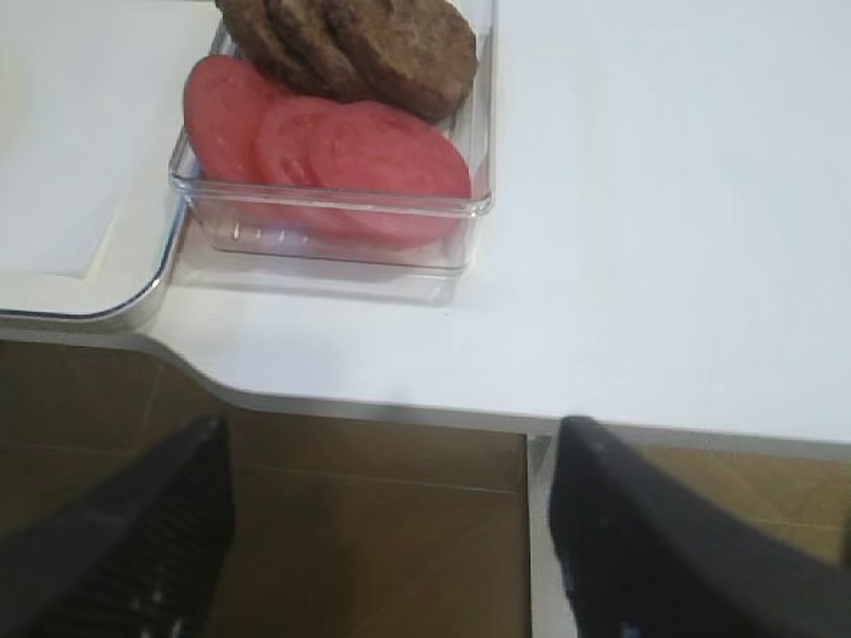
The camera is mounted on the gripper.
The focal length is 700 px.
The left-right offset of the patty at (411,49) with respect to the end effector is 1.0 cm right.
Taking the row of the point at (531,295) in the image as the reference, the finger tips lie below it.
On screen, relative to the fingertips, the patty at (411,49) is higher.
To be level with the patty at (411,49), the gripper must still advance 26.8 cm.
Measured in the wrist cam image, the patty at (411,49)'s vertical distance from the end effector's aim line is 6.6 cm up.
